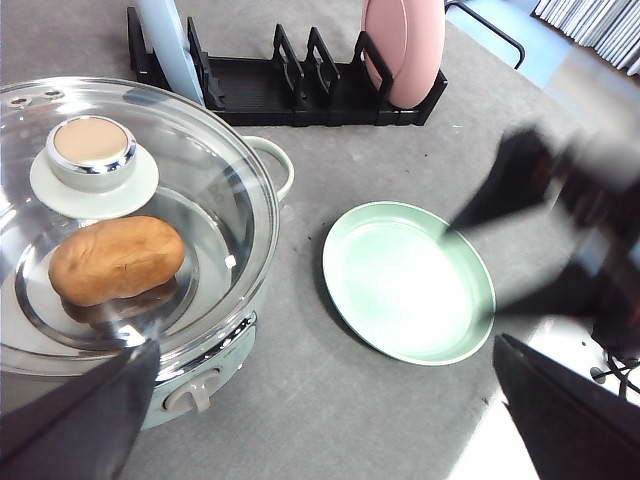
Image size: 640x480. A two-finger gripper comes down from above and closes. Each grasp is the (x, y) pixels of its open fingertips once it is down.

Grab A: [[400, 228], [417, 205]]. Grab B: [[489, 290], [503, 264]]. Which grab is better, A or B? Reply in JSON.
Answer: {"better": "A", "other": "misses"}

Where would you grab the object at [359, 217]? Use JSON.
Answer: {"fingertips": [[314, 225], [364, 235]]}

